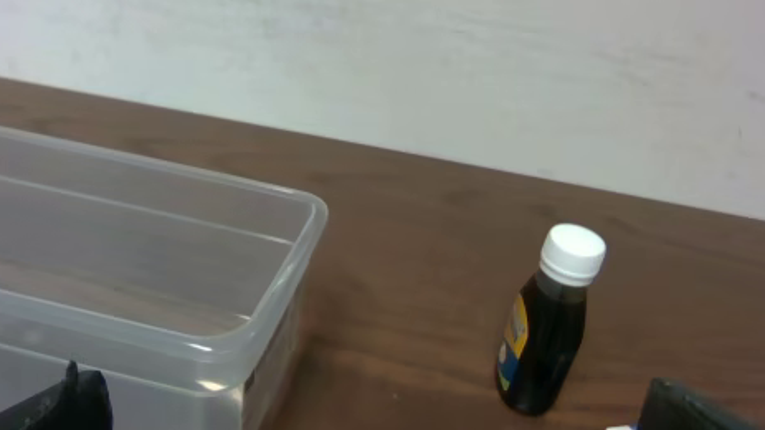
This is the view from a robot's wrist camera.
(1) To back away from the bottle at (546, 323), should the gripper move toward the right or left side of the image?
Solution: left
(2) A horizontal line sweeps down the photo from the top edge. Which of the bottle at (546, 323) or the white cap at (574, 247) does it touch first?
Solution: the white cap
